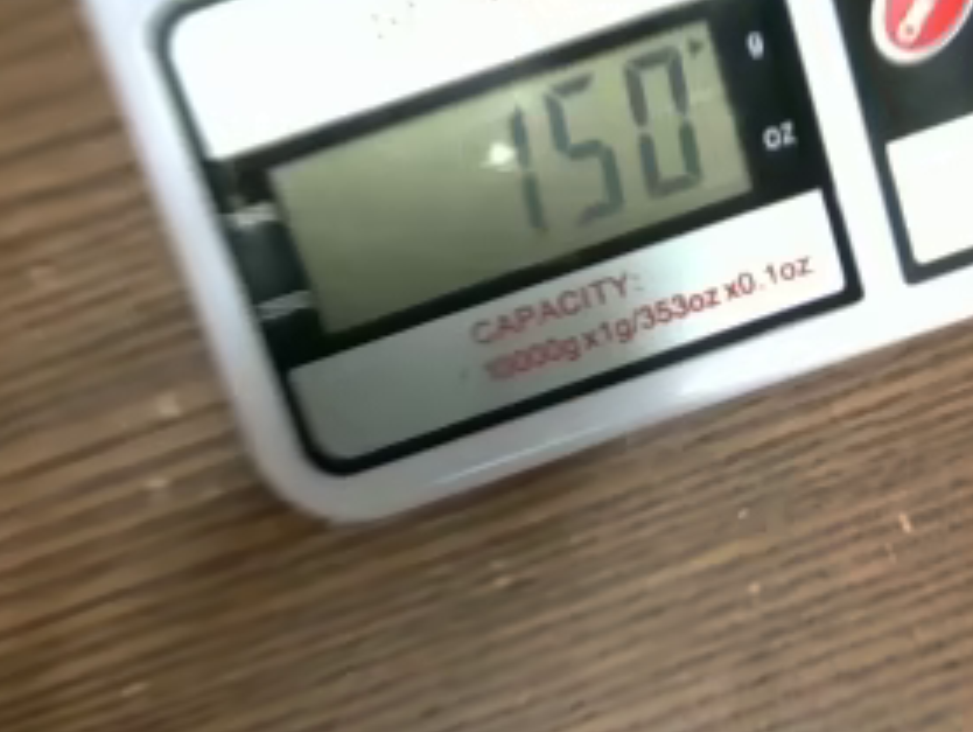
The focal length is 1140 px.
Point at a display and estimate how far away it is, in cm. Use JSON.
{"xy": [586, 152], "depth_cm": 12.9}
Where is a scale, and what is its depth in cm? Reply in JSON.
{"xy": [656, 82], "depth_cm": 12.8}
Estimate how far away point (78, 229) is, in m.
0.146
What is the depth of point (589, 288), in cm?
13.2
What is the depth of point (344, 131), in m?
0.127
